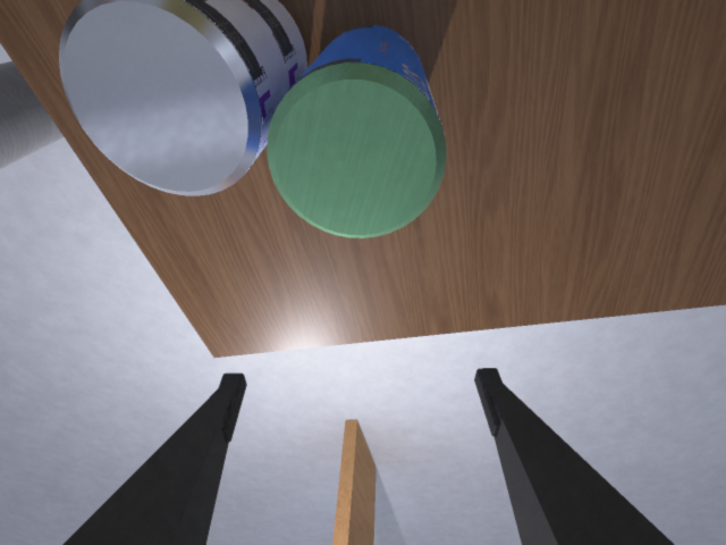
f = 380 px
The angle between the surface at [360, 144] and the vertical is 90°.
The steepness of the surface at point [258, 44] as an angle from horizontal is 90°.
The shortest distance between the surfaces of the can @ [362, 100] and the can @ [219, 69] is 0.005 m.
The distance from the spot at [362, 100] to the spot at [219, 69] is 0.052 m.
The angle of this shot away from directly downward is 38°.
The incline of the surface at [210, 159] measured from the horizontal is 0°.
